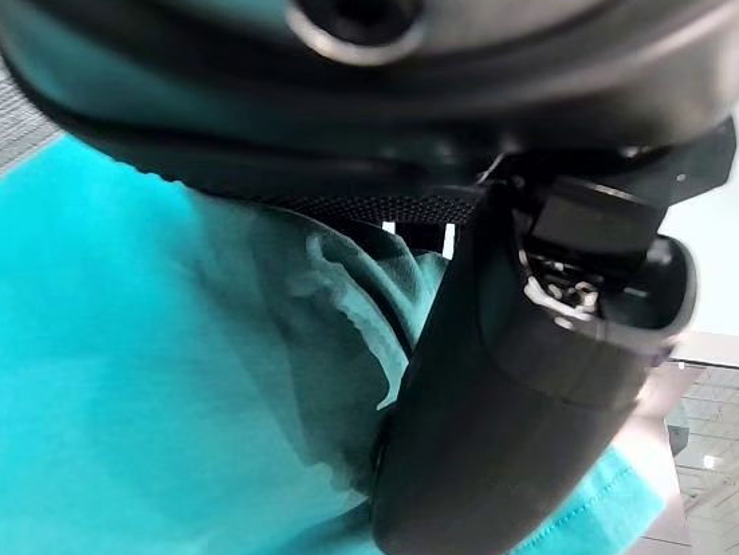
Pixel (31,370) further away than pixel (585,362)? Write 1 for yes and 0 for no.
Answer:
1
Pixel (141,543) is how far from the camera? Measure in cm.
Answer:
9 cm
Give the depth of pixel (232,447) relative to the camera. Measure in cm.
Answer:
9 cm
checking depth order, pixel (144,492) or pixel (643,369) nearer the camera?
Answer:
pixel (643,369)
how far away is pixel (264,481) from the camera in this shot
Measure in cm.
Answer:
9 cm
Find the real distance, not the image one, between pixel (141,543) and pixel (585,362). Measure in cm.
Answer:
10 cm
